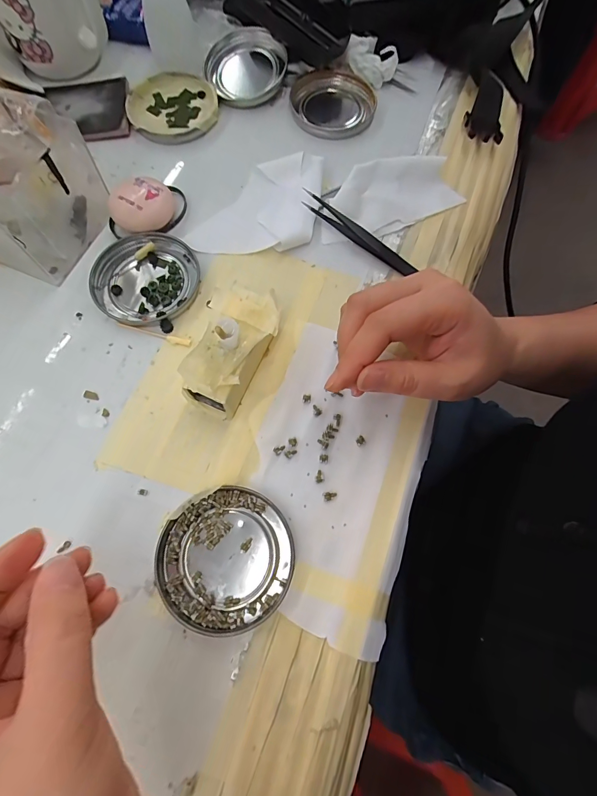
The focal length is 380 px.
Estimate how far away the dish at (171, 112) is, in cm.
34.8
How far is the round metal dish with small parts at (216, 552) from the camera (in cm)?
22.9
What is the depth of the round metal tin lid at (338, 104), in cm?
36.1
